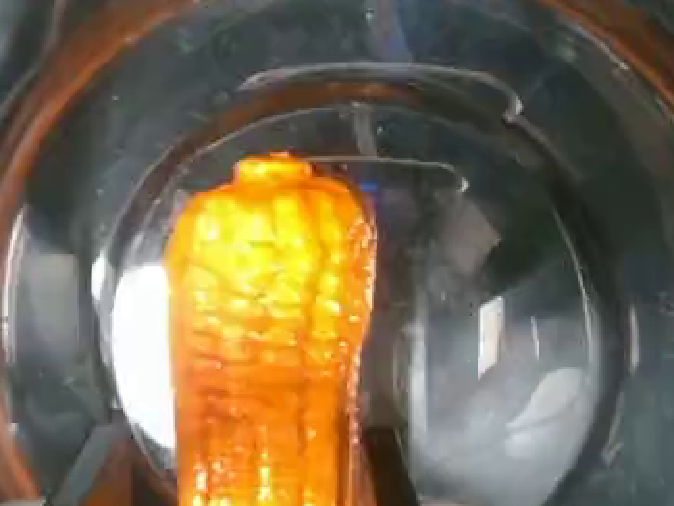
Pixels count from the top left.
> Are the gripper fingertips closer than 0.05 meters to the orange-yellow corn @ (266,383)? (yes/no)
Yes.
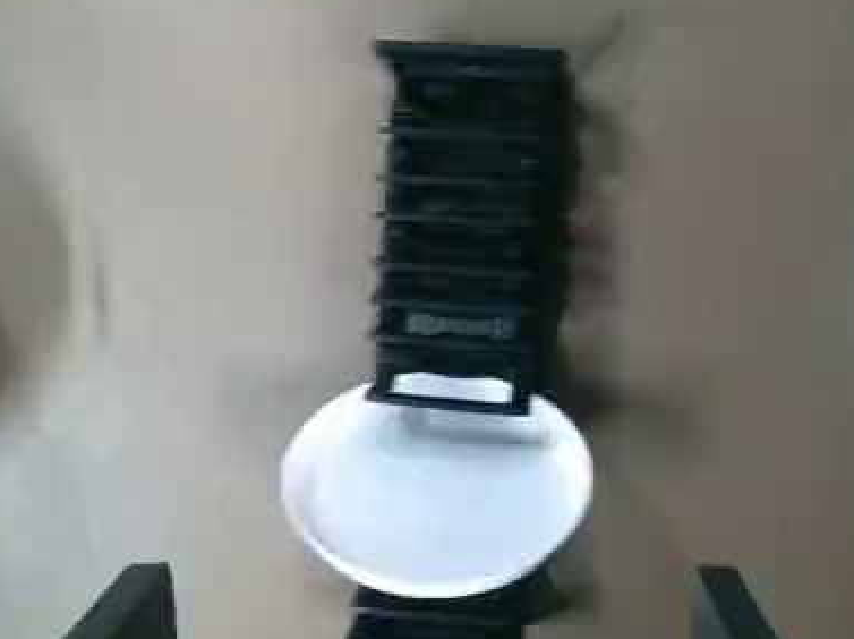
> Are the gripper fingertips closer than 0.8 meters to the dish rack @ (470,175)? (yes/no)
Yes.
